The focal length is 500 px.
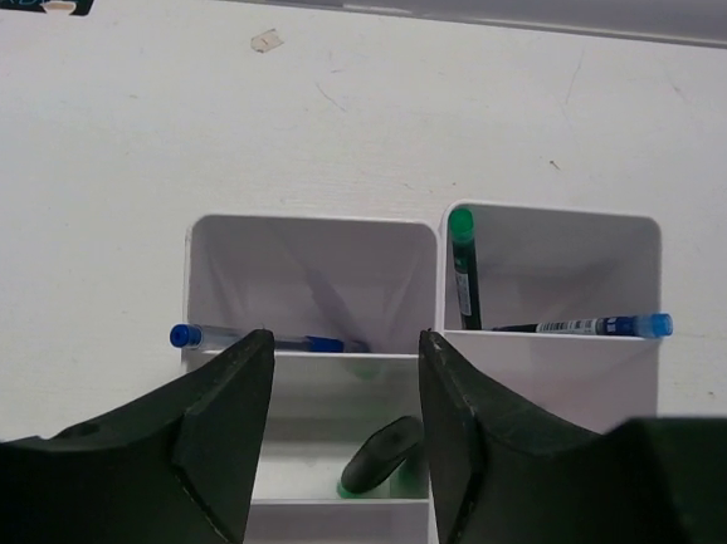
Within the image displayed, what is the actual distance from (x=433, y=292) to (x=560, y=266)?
7.7 cm

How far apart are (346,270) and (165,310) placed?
5.90 inches

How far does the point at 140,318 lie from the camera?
0.30 meters

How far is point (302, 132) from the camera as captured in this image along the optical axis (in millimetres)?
387

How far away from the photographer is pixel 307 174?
1.208 feet

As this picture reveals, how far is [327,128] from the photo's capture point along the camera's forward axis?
1.288 feet

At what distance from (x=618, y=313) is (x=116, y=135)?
354 millimetres

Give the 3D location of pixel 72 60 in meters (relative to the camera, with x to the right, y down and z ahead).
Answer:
(-0.235, -0.170, 0.398)

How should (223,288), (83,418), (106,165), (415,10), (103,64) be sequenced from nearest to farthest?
(223,288) → (83,418) → (106,165) → (103,64) → (415,10)

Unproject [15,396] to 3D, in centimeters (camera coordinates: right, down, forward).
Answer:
(-19.5, 7.0, 27.1)

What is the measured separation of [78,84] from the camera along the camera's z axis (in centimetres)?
38.7

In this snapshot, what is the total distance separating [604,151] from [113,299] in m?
0.39

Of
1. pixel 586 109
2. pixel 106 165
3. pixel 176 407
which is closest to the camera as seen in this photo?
pixel 176 407

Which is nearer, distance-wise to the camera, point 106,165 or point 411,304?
point 411,304

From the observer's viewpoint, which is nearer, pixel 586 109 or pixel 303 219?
pixel 303 219

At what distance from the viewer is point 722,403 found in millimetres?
316

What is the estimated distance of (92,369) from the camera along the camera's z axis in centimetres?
28.3

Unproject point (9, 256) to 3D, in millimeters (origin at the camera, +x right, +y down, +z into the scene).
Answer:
(-226, -10, 311)

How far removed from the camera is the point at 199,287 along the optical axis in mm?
187

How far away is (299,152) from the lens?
37.7 cm

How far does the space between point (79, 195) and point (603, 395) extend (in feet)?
1.14

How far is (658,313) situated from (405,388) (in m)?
0.11
